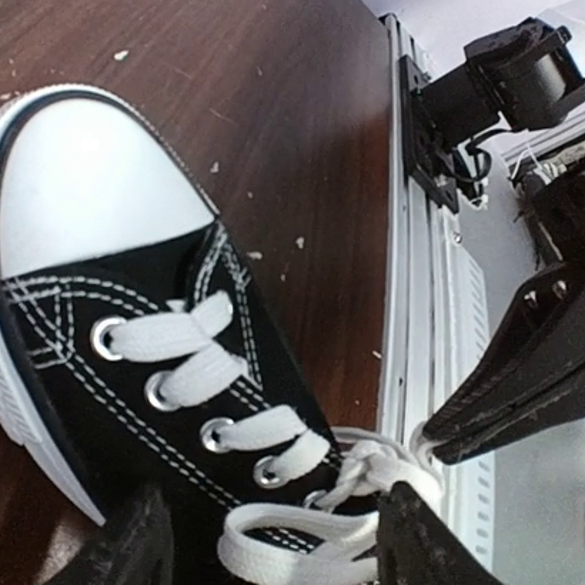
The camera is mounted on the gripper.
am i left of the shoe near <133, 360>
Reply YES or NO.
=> NO
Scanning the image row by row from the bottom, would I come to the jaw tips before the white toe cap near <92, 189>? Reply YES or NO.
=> YES
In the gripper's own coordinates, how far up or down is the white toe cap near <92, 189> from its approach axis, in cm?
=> up by 5.7 cm
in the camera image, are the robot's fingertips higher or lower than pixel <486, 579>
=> higher
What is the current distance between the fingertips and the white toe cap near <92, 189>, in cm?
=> 8.3 cm
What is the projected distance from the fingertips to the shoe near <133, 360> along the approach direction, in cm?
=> 1.7 cm
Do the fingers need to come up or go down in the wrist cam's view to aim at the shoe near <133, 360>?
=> up
